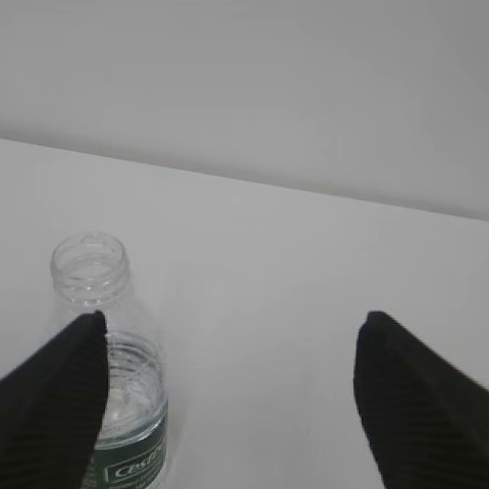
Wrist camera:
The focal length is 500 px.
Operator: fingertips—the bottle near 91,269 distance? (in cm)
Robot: 10.1
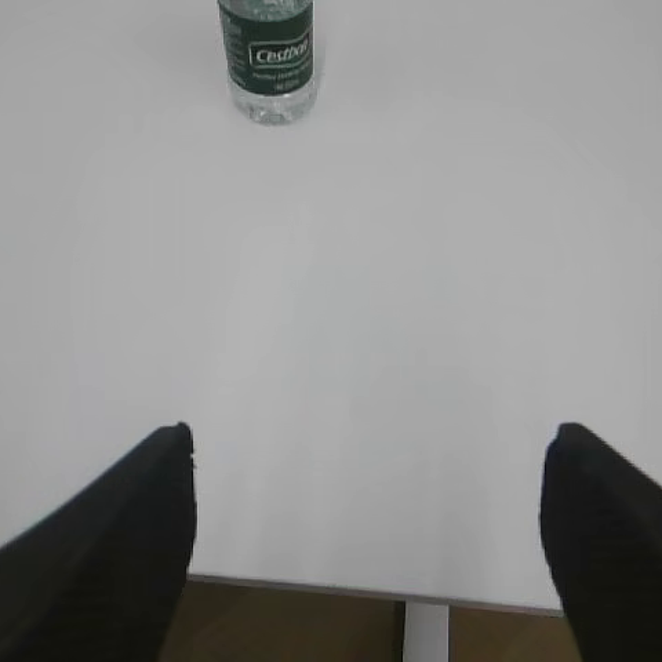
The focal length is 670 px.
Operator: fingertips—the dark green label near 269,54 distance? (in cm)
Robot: 35.3
